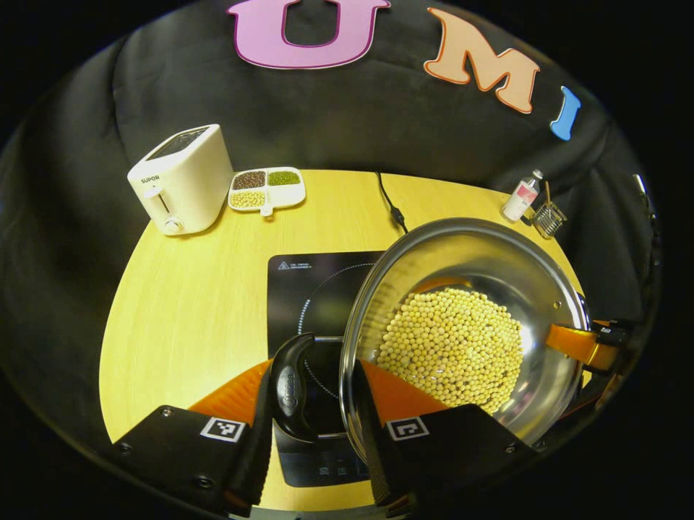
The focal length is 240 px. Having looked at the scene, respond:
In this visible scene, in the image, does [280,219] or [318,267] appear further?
[280,219]

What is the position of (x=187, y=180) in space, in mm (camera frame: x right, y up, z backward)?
(-219, 130, -250)

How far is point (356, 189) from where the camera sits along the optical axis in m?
0.487

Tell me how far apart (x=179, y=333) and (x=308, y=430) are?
240mm

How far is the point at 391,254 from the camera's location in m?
0.153

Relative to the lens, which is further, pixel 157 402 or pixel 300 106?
pixel 300 106

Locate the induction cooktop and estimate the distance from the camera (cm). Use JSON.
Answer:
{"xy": [316, 296], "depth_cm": 25.5}

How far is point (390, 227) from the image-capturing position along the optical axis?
1.373 ft

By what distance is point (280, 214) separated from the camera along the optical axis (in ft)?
1.309

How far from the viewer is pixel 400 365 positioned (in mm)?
164

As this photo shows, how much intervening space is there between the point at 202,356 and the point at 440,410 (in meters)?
0.265

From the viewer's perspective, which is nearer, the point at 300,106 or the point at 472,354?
the point at 472,354

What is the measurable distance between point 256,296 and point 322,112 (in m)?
0.419

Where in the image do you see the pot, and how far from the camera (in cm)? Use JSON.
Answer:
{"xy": [468, 325], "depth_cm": 19.5}

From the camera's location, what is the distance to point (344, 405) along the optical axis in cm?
10.2

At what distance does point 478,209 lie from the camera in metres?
0.525

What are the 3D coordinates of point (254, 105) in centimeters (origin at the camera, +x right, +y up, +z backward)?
(-16.9, 35.7, -33.7)

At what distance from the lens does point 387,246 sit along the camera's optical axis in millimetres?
384

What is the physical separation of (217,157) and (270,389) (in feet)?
1.409
